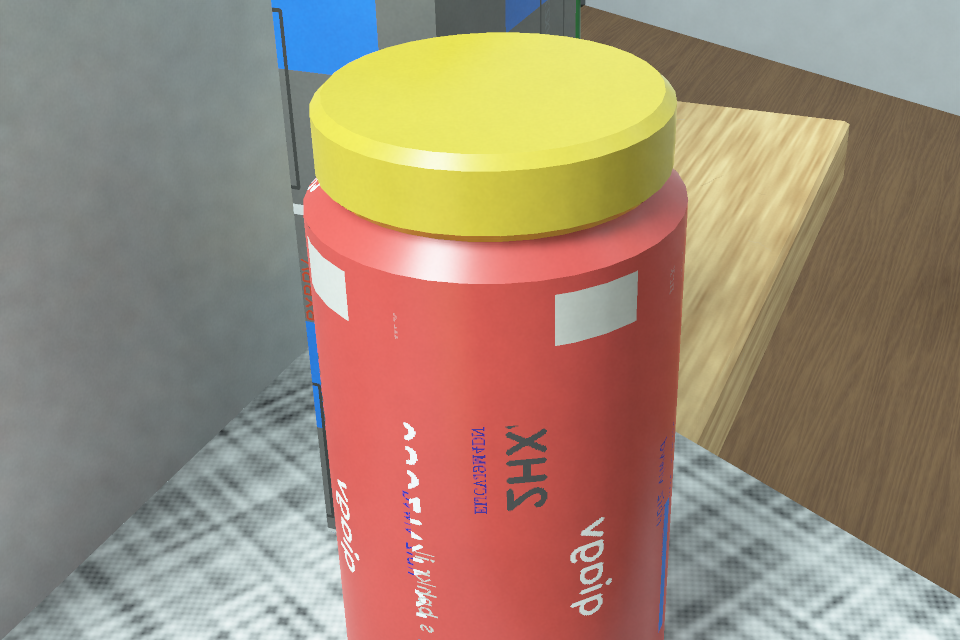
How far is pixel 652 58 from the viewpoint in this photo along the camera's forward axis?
10.470 feet

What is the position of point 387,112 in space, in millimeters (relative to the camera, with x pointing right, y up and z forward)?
(-15, 34, 220)

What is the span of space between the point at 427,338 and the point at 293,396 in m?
0.194

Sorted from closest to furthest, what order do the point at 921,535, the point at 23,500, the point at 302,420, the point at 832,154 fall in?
the point at 23,500 < the point at 302,420 < the point at 832,154 < the point at 921,535

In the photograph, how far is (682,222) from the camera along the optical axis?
0.749ft

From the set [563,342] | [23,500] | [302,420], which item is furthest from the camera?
[302,420]

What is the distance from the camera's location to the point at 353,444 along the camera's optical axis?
24.0cm

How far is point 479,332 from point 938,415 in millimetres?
1775

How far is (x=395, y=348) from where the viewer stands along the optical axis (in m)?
0.220

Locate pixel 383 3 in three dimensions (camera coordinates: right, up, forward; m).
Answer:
(-0.019, 0.063, 0.266)

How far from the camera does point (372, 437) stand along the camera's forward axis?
23.4 centimetres

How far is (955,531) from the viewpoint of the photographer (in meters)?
1.645

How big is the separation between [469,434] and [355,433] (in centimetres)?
2.5

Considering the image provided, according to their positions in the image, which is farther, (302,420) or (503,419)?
(302,420)

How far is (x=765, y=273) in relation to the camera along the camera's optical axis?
46.4 centimetres

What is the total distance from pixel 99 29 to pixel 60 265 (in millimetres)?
55

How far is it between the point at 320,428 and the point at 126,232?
0.069 m

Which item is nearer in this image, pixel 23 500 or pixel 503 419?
pixel 503 419

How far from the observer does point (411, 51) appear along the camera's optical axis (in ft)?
0.807

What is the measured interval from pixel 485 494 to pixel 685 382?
0.610 feet

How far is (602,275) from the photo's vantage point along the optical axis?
0.700 ft

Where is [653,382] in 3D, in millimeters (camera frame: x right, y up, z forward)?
(31, -11, 234)

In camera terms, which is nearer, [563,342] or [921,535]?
[563,342]
